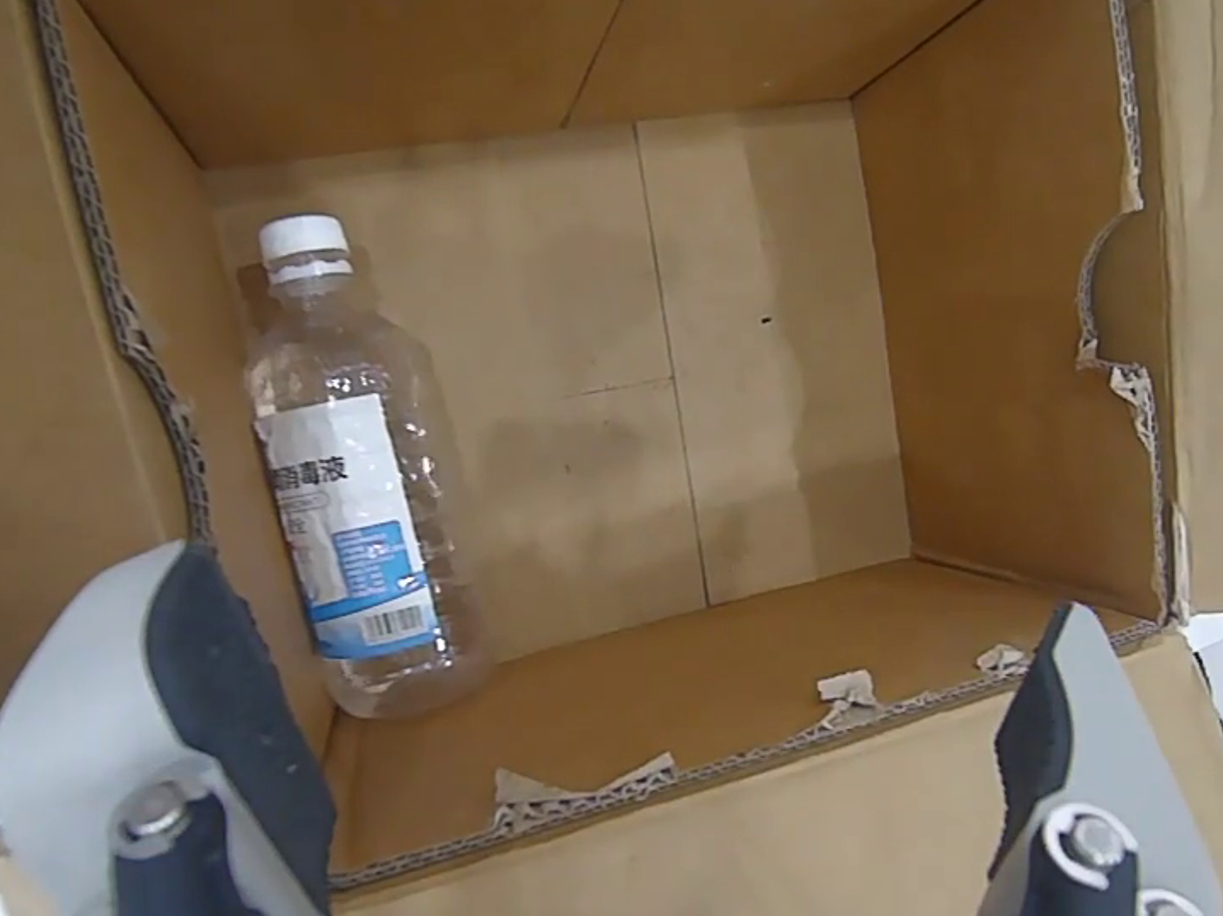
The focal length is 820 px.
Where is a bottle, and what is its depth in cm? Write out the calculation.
Position in the image: (343, 394)
Endpoints: (300, 215), (424, 711)
Apparent size = √((424 − 300)² + (711 − 215)²) = 511 px
Physical size ≈ 18.8 cm
Depth = focal length × physical size ÷ apparent size = 820 × 18.8 ÷ 511 = 30.2 cm
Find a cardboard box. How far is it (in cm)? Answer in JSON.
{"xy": [888, 237], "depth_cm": 37.7}
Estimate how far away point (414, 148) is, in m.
0.332
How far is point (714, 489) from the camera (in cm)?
38.7
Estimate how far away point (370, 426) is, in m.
0.288
